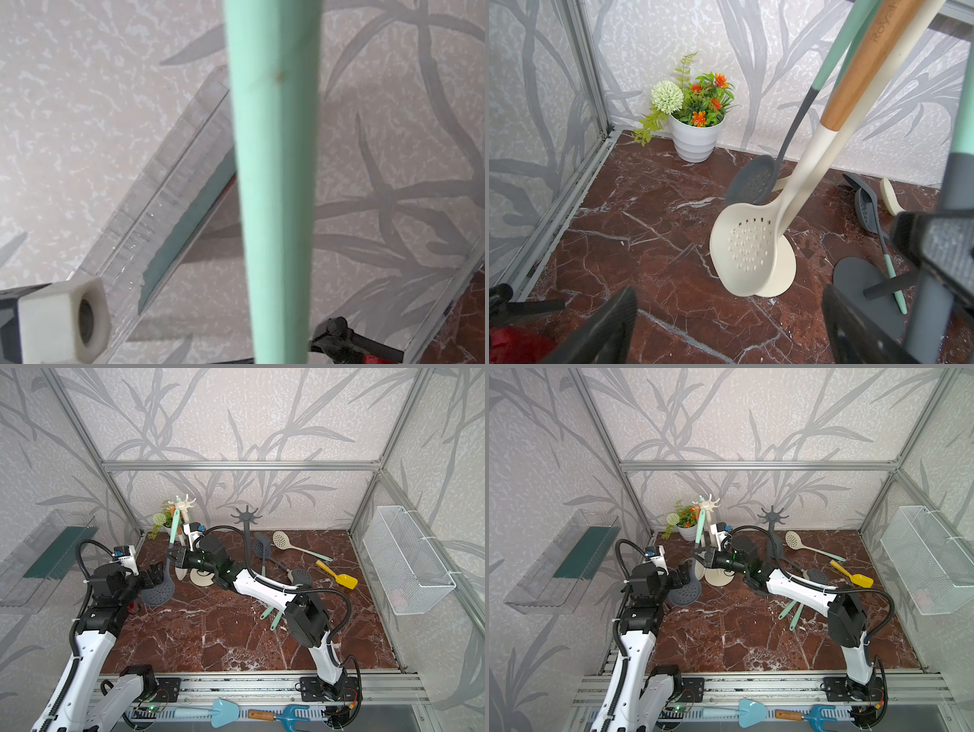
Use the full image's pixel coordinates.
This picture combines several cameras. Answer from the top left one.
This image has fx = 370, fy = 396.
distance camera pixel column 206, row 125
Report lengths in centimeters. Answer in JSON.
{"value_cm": 44.9}

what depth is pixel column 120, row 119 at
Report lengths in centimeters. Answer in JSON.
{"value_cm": 44.8}

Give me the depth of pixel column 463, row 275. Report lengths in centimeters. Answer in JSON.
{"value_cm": 47.4}

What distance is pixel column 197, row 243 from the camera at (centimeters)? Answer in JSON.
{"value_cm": 47.4}

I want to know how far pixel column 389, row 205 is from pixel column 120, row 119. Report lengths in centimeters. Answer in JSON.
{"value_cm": 35.9}

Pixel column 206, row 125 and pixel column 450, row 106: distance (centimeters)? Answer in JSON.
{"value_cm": 33.4}

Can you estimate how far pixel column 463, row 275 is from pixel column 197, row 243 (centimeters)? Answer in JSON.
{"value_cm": 36.6}

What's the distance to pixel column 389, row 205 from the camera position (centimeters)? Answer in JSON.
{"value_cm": 49.9}

